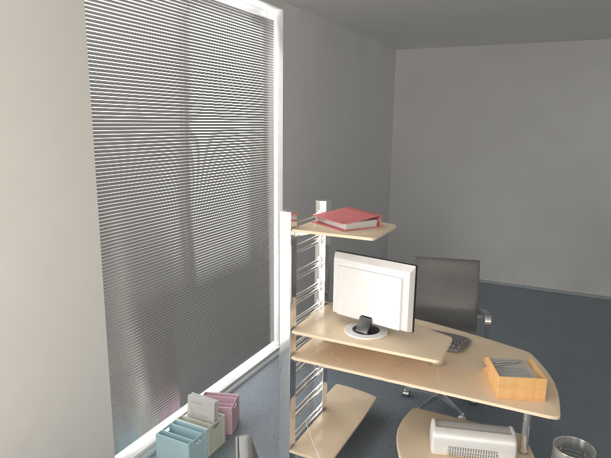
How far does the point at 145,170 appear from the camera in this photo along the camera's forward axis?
3132 mm

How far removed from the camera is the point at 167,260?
3394 mm

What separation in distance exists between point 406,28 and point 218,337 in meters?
3.62

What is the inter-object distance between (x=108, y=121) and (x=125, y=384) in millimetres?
1540

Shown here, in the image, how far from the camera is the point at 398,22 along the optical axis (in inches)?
199

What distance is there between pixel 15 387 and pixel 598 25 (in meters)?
5.66

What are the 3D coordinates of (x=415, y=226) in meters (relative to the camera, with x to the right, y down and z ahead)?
(1.51, -0.03, 7.27)

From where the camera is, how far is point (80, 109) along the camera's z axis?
8.53 feet

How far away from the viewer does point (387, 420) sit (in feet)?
12.1

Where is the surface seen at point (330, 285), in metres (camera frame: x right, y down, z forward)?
(0.27, 0.62, 5.72)

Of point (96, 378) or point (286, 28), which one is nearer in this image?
point (96, 378)

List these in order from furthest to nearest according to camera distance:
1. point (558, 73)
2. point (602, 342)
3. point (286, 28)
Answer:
point (558, 73)
point (602, 342)
point (286, 28)

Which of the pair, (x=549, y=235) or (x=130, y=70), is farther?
(x=549, y=235)

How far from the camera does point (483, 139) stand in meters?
6.68

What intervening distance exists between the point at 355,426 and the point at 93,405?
1588 millimetres

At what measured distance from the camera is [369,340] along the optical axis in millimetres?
2864

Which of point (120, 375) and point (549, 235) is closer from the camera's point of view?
point (120, 375)

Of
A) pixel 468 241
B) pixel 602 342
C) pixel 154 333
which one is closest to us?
pixel 154 333

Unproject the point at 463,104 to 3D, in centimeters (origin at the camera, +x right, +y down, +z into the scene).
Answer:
(201, -158, 671)

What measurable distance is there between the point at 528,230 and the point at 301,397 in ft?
13.3

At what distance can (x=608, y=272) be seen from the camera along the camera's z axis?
20.7ft

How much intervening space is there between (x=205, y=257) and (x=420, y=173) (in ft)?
13.6

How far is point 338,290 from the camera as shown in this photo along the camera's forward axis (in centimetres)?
306
